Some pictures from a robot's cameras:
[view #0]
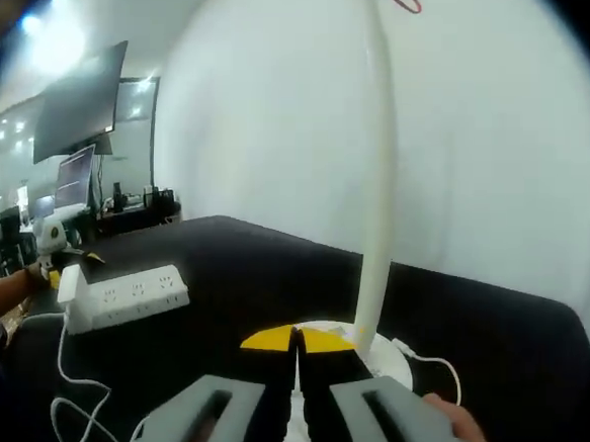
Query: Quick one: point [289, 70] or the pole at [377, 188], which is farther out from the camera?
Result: point [289, 70]
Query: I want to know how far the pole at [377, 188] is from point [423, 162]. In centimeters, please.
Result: 29.3 cm
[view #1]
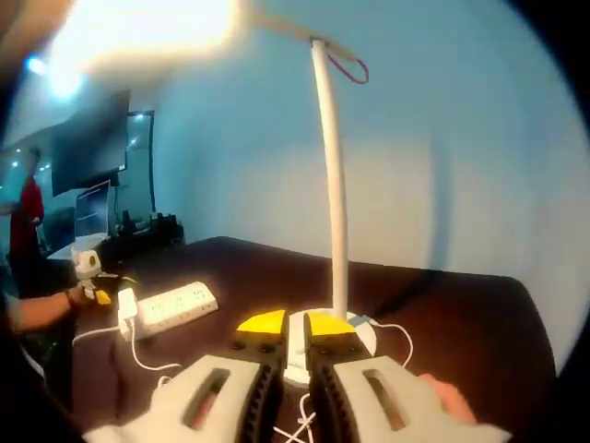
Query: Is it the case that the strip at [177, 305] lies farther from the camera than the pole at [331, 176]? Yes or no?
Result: yes
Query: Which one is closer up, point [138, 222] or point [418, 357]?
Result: point [418, 357]
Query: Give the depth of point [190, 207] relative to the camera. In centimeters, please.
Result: 121.1 cm
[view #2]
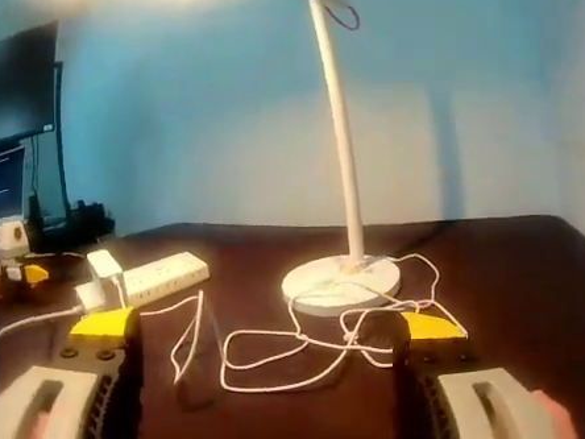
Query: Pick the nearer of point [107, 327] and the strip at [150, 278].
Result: point [107, 327]
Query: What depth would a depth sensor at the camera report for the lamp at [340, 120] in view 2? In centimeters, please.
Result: 31.6 cm
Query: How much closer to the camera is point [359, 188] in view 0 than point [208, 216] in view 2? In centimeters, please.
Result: 47.5 cm
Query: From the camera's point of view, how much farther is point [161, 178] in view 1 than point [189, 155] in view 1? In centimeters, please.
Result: 58.0 cm
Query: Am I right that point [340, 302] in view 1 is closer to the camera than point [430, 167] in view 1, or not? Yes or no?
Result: yes
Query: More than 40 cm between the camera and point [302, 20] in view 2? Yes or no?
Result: yes
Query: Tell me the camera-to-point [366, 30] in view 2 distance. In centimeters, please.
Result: 51.7 cm
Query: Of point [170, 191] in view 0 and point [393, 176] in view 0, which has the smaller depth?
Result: point [393, 176] in view 0
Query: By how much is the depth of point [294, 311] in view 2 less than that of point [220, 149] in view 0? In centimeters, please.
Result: 56.0 cm
